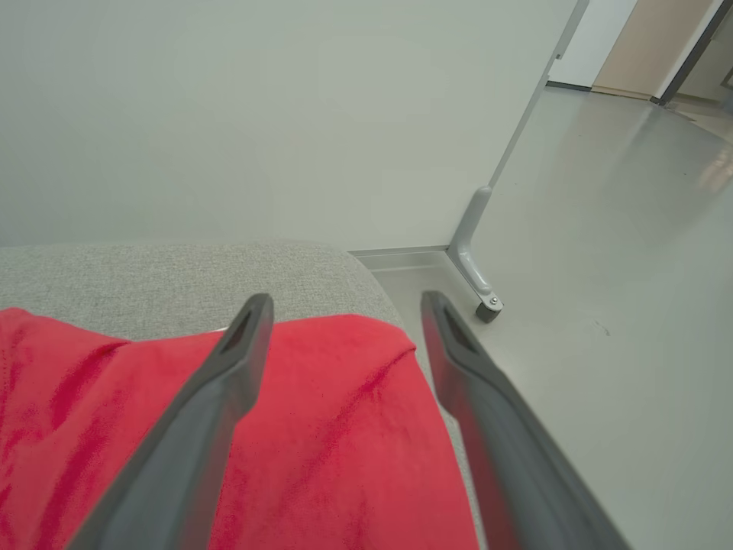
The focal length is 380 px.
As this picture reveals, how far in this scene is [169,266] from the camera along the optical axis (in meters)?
0.30

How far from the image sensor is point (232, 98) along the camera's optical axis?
1.728 feet

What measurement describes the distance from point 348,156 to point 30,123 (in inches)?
18.25

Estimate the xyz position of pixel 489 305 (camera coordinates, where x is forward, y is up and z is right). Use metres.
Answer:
(0.877, -0.070, 0.277)

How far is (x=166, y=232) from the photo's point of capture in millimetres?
630

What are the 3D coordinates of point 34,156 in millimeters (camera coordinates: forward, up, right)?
(480, 165, -460)

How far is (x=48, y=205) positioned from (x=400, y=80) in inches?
22.75

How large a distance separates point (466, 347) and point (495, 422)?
0.02m

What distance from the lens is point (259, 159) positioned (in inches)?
23.91

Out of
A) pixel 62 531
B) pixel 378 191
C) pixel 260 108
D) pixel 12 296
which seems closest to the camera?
pixel 62 531

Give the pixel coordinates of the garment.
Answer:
(302, 444)

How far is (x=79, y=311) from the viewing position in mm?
243

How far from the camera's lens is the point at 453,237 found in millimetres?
913

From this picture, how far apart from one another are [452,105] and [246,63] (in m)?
0.35

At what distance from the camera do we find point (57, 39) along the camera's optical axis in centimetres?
40.4

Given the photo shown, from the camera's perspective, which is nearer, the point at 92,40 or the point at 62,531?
the point at 62,531

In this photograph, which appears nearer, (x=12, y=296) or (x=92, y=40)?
(x=12, y=296)

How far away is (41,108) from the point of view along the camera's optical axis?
444 millimetres
